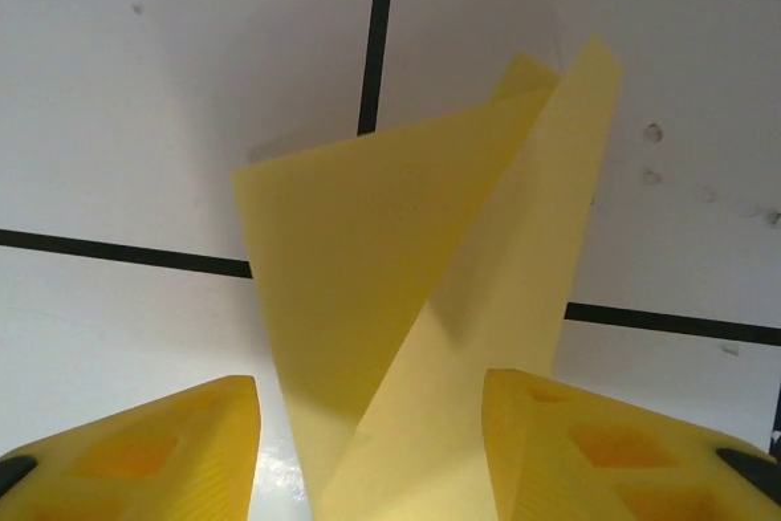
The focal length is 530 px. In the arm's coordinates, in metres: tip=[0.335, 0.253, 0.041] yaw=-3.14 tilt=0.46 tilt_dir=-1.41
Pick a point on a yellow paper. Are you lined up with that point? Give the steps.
Yellow paper: pixel (358, 223)
Going straight down, the gripper lands at: (375, 362)
Offset right in the picture ≈ -0.003 m
Offset up in the picture ≈ 0.031 m
Picture right, in the arm's axes = (cos(yaw), sin(yaw)) = (cos(-3.14), sin(-3.14)) = (-1.000, -0.002)
Picture up, in the arm's axes = (-sin(yaw), cos(yaw)) = (0.002, -1.000)
Move = offset right × picture right + offset up × picture up = -0.003 × (-1.000, -0.002) + 0.031 × (0.002, -1.000) = (0.003, -0.031) m
Goal = tip + move = (0.335, 0.253) + (0.003, -0.031) = (0.338, 0.222) m
Distance to move = √(0.003² + (-0.031)²) = 0.031 m
Lined up (within 0.02 m)? 0.031 ≥ 0.02, so no
